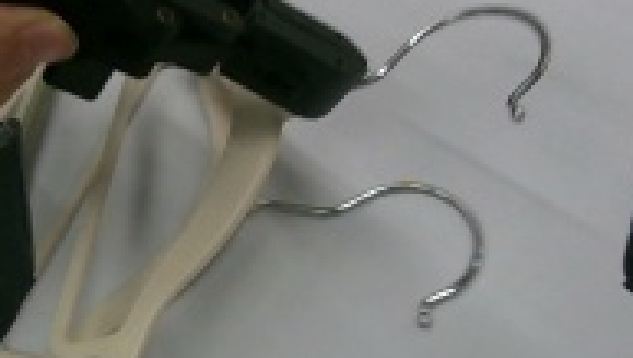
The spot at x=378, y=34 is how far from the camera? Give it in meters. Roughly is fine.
0.31

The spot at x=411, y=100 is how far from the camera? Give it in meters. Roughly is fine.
0.28

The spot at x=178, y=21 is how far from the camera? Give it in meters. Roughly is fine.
0.19

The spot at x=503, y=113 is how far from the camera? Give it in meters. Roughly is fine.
0.27

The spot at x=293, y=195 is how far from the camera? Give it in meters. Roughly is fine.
0.26

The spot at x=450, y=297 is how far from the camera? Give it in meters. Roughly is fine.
0.22

